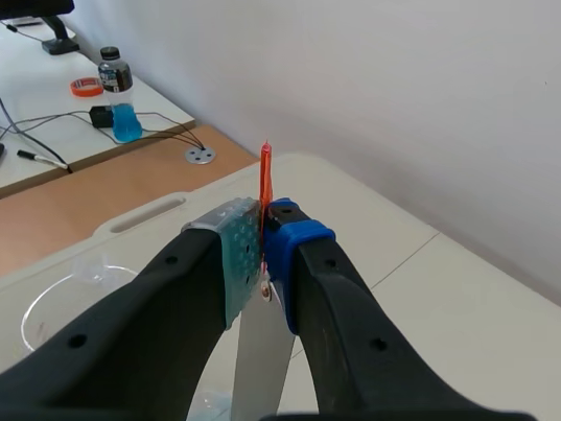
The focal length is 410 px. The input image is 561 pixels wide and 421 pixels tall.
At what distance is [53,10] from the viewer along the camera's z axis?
124.0 cm

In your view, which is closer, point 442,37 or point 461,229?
point 442,37

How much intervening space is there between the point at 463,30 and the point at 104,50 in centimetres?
76.2

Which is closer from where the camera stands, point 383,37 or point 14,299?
point 14,299

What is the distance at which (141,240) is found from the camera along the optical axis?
50.5 centimetres

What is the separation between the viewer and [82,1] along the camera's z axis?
4.648ft

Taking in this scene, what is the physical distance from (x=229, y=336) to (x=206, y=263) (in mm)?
343

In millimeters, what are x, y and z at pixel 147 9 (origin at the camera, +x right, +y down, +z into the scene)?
(-360, -545, 1114)

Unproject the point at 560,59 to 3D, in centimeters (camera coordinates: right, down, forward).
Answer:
(33.3, -18.0, 46.1)

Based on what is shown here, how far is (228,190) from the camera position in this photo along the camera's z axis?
1.909 ft

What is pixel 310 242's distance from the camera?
10.1 centimetres

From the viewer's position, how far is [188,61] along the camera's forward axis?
1.078 metres

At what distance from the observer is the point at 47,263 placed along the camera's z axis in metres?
0.468

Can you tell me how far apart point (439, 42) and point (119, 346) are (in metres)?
0.614

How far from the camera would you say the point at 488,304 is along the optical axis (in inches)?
17.81

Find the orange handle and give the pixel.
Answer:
(266, 177)

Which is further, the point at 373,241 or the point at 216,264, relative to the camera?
the point at 373,241

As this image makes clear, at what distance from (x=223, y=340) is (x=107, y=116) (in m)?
0.845
